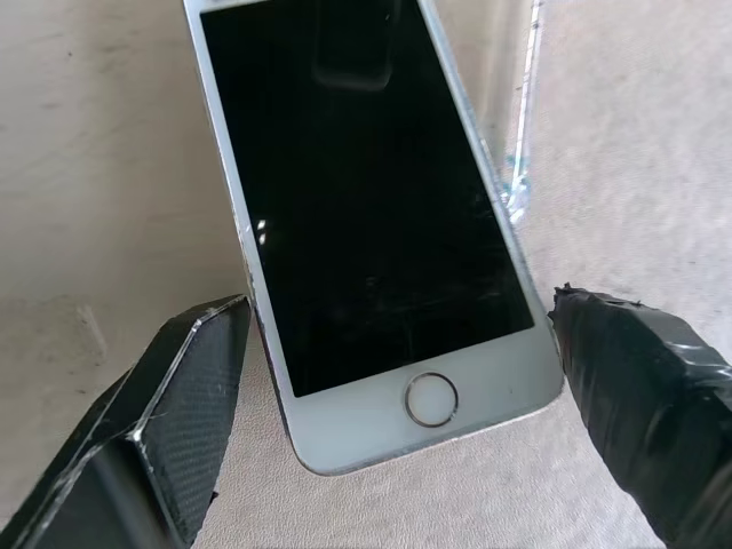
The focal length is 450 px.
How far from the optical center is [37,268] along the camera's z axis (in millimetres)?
102

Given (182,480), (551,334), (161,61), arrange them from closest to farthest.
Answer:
(182,480), (551,334), (161,61)

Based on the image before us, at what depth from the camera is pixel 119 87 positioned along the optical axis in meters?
0.11

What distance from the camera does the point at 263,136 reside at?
0.315 feet

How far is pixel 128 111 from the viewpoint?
0.366 ft

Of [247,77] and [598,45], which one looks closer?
[247,77]

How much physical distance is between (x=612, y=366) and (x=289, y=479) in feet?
0.22

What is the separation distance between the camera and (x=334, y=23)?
0.341 feet

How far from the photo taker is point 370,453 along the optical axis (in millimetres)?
83

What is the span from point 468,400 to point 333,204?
0.05 metres

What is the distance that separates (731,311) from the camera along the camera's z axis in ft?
0.36

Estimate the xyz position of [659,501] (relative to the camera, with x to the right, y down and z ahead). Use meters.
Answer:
(0.044, 0.034, 0.066)

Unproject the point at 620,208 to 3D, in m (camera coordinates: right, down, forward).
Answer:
(0.067, -0.017, 0.115)

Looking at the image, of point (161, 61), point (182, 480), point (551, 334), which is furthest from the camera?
point (161, 61)

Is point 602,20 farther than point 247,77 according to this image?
Yes

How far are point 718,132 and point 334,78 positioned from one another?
10.6cm

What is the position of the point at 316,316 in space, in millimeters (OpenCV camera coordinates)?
(-9, 8, 89)

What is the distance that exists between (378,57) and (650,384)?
0.279 feet

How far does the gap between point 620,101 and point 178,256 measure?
12.3 cm

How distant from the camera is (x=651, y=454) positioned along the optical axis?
6.7cm

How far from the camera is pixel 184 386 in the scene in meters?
0.07

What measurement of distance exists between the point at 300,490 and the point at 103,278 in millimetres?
64

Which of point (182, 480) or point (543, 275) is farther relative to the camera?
point (543, 275)
